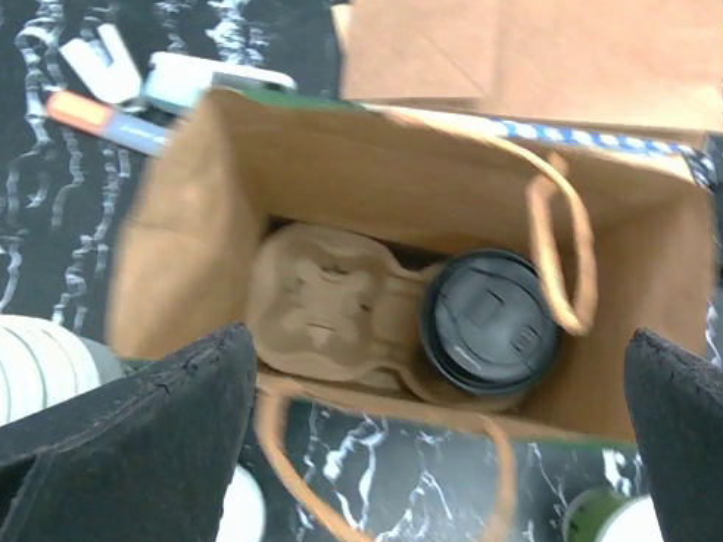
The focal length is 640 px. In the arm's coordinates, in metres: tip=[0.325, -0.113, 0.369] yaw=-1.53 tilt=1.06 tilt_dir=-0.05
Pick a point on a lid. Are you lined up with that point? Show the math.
Lid: at (492, 332)
Spot straight below the gripper: (373, 360)
Offset right in the picture ~ 0.064 m
Offset up in the picture ~ 0.014 m
Picture right, in the arm's axes = (cos(yaw), sin(yaw)) = (cos(-1.53), sin(-1.53)) = (0.041, -0.999)
Picture up, in the arm's axes = (-sin(yaw), cos(yaw)) = (0.999, 0.041)
Move = offset right * picture right + offset up * picture up = 0.064 * (0.041, -0.999) + 0.014 * (0.999, 0.041) = (0.017, -0.063) m
Goal = tip + move = (0.325, -0.113) + (0.017, -0.063) = (0.342, -0.176) m
Distance to move = sqrt(0.017**2 + (-0.063)**2) = 0.065 m
Lined up (within 0.02 m)? 0.065 >= 0.02, so no
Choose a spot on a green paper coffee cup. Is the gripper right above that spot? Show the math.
Green paper coffee cup: at (613, 541)
Spot straight below the gripper: (373, 360)
Offset right in the picture ~ 0.145 m
Offset up in the picture ~ -0.110 m
Picture right, in the arm's axes = (cos(yaw), sin(yaw)) = (cos(-1.53), sin(-1.53)) = (0.041, -0.999)
Picture up, in the arm's axes = (-sin(yaw), cos(yaw)) = (0.999, 0.041)
Move = offset right * picture right + offset up * picture up = 0.145 * (0.041, -0.999) + (-0.110) * (0.999, 0.041) = (-0.104, -0.149) m
Goal = tip + move = (0.325, -0.113) + (-0.104, -0.149) = (0.221, -0.262) m
Distance to move = sqrt((-0.104)**2 + (-0.149)**2) = 0.182 m
Lined up (within 0.02 m)? 0.182 >= 0.02, so no
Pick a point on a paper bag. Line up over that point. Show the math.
Paper bag: at (539, 8)
Spot straight below the gripper: (373, 360)
Offset right in the picture ~ 0.130 m
Offset up in the picture ~ 0.289 m
Picture right, in the arm's axes = (cos(yaw), sin(yaw)) = (cos(-1.53), sin(-1.53)) = (0.041, -0.999)
Picture up, in the arm's axes = (-sin(yaw), cos(yaw)) = (0.999, 0.041)
Move = offset right * picture right + offset up * picture up = 0.130 * (0.041, -0.999) + 0.289 * (0.999, 0.041) = (0.294, -0.118) m
Goal = tip + move = (0.325, -0.113) + (0.294, -0.118) = (0.619, -0.231) m
Distance to move = sqrt(0.294**2 + (-0.118)**2) = 0.317 m
Already lined up (within 0.02 m)? 0.317 >= 0.02, so no
